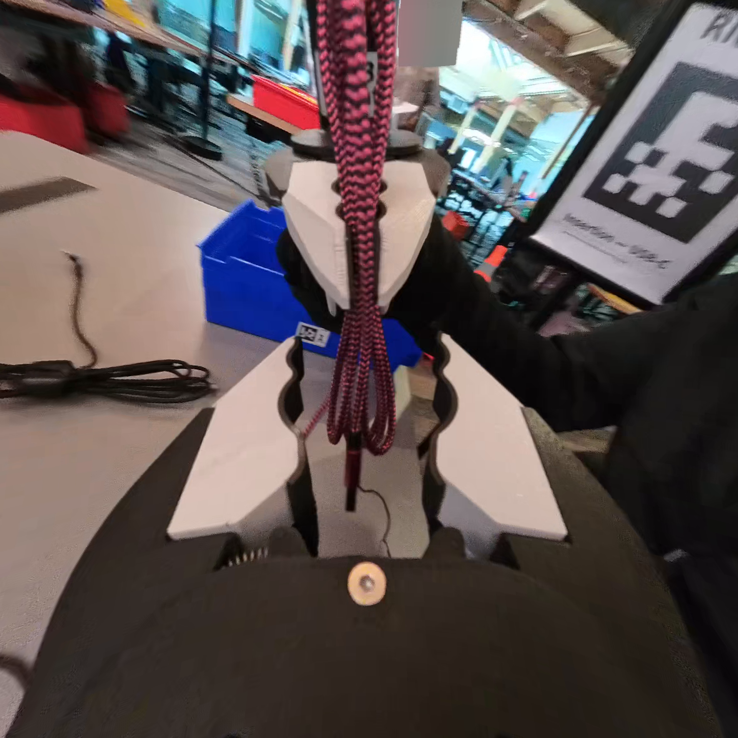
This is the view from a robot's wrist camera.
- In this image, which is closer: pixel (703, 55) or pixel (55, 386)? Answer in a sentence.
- Weighing pixel (703, 55) against pixel (55, 386) for camera distance, the nearer is pixel (55, 386).
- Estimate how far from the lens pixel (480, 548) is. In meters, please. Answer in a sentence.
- Seen from the camera, pixel (480, 548) lies at a depth of 0.065 m.
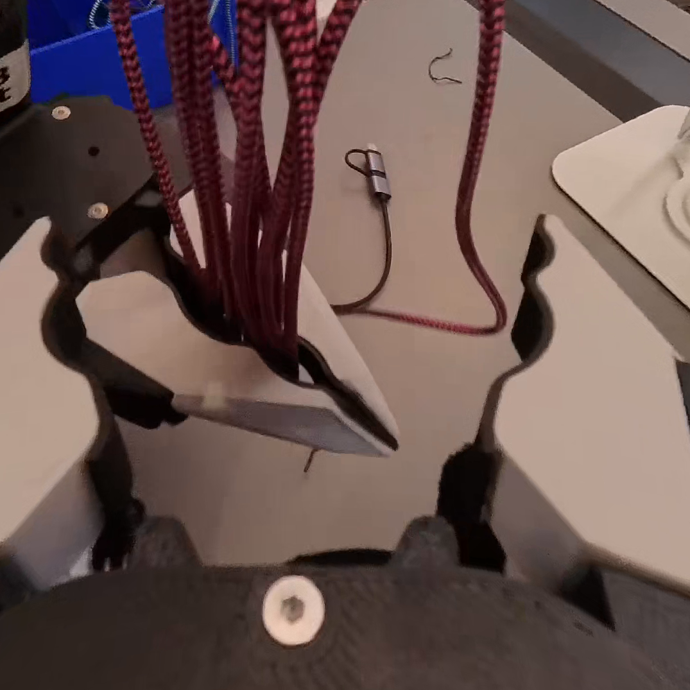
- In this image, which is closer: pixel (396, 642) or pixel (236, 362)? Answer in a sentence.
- Weighing pixel (396, 642) against pixel (236, 362) for camera distance, the nearer is pixel (396, 642).
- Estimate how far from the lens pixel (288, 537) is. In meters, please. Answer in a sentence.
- Seen from the camera, pixel (288, 537) lies at a depth of 0.319 m.
